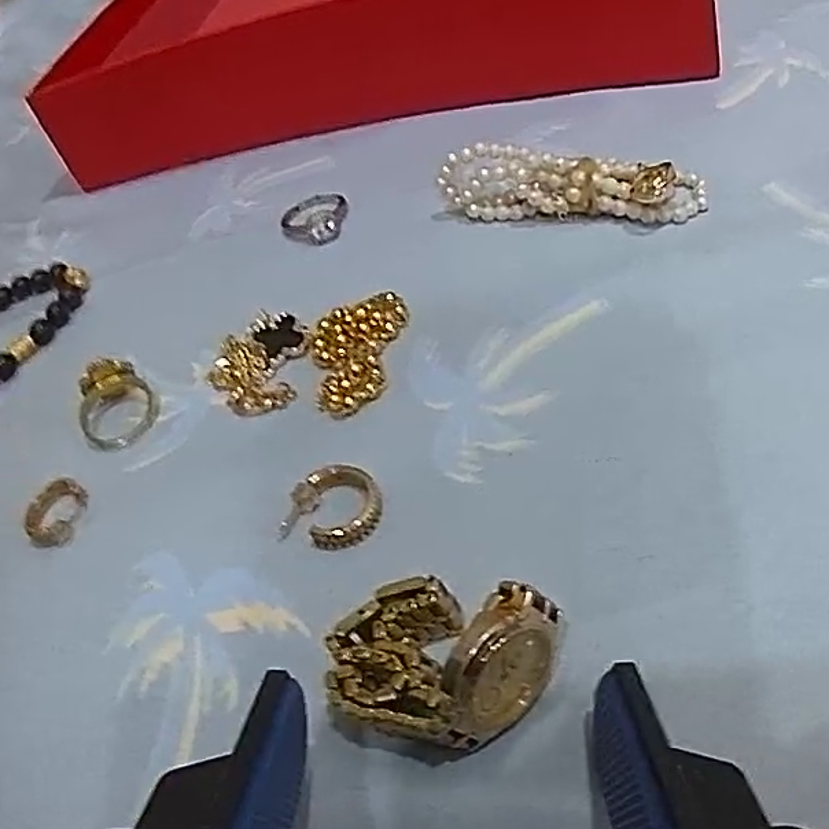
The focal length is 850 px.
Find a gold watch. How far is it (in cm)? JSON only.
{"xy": [382, 680], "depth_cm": 13.4}
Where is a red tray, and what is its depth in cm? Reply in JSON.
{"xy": [184, 66], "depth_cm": 24.9}
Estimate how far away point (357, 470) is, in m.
0.17
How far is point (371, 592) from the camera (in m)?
0.15
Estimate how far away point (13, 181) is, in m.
0.33
